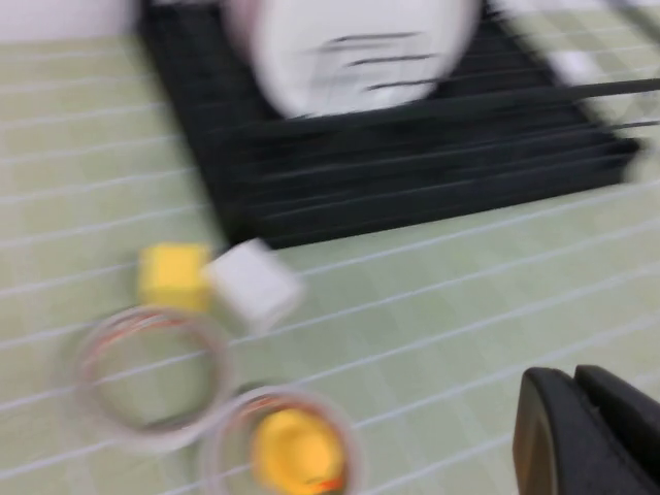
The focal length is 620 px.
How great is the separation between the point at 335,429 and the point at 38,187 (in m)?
0.298

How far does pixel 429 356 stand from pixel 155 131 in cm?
30.7

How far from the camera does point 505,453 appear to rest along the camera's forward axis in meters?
0.421

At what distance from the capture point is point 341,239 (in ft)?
1.675

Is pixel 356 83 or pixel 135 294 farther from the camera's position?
pixel 356 83

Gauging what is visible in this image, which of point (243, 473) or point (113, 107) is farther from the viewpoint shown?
point (113, 107)

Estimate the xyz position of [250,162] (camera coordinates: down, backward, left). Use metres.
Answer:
(-0.079, -0.525, 0.064)

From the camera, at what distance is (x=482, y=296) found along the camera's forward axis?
50.1cm

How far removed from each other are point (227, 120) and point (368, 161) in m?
0.129

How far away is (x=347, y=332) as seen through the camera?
1.497 ft

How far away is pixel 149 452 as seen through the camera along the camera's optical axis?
0.378 m

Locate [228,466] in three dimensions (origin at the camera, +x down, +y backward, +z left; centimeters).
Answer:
(12.7, -37.8, 5.9)

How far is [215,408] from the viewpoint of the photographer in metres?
0.385

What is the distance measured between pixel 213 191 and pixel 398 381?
205mm

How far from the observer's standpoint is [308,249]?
0.498m

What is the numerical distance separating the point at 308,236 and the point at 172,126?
0.173 metres

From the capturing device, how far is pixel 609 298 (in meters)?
0.527

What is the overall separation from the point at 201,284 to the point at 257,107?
0.215 metres

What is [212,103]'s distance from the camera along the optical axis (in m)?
0.562

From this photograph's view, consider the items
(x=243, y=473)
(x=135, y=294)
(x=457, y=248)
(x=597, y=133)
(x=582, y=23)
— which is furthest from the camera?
(x=582, y=23)

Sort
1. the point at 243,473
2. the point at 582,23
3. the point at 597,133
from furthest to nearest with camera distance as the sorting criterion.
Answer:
the point at 582,23 → the point at 597,133 → the point at 243,473

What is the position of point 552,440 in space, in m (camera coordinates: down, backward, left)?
(0.026, -0.088, -0.032)
